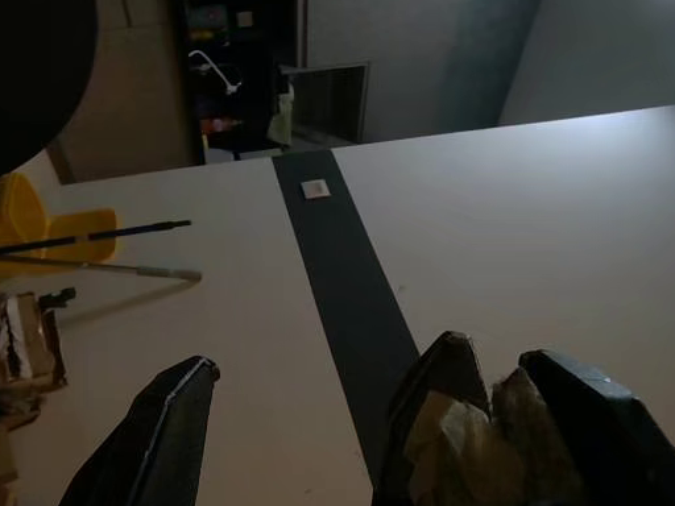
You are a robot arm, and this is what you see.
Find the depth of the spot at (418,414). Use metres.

0.133 metres

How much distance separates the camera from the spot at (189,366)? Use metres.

0.107 metres

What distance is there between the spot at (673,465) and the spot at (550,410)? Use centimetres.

3.0 centimetres

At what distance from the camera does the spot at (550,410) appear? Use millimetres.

105 millimetres

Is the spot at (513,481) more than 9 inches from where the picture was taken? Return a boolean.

False

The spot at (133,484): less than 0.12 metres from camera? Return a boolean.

True

